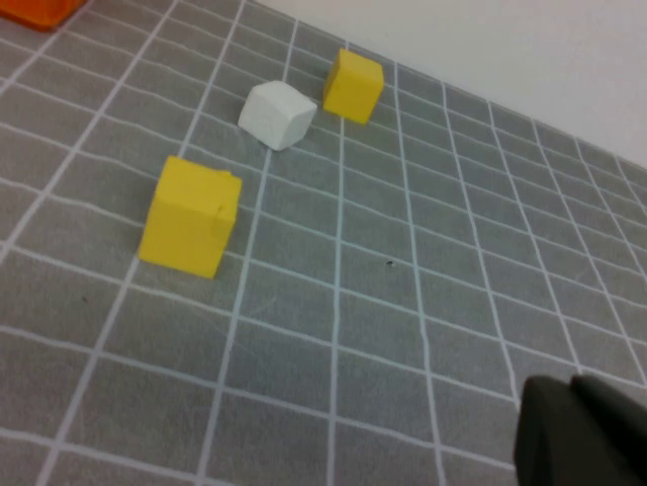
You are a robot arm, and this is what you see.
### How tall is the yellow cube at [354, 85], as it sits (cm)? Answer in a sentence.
It's 3.3 centimeters tall.

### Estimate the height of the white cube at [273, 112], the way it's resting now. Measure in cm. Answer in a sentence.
It stands 2.8 centimeters high.

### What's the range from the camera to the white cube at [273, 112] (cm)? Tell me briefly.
36.2 centimeters or so.

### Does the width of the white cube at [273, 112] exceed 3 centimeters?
yes

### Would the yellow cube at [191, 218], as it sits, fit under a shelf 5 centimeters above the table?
yes

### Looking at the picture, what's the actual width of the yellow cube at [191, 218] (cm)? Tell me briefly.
roughly 3.4 centimeters

